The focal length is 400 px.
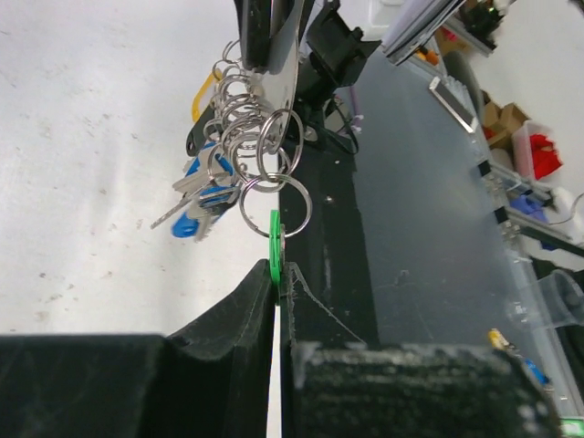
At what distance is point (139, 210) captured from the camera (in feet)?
1.254

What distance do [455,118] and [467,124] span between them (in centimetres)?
3.9

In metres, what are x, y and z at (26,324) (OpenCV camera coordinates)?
(-0.198, 0.079, 0.291)

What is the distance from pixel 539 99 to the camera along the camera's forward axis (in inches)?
89.74

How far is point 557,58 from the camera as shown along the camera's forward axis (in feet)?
7.369

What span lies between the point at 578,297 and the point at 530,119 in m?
2.004

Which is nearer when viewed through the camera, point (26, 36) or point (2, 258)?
point (2, 258)

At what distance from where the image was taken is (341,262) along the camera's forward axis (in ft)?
1.631

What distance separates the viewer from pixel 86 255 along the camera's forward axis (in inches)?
13.26

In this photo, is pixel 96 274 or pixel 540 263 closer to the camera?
pixel 96 274

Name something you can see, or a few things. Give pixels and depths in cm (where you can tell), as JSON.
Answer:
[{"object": "keys", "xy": [200, 196]}, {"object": "keyring", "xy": [251, 121]}, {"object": "flat green key tag", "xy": [275, 248]}, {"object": "white table", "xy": [45, 137], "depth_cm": 36.4}]

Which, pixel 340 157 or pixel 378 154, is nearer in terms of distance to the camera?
pixel 340 157

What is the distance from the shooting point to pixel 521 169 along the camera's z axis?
6.866 feet

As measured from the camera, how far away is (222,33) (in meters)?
0.580

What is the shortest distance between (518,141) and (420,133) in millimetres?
1697

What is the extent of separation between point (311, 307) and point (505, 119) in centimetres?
249.9

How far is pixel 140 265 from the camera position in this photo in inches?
14.09

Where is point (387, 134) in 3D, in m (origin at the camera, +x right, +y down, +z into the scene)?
(0.170, -0.151, 0.707)
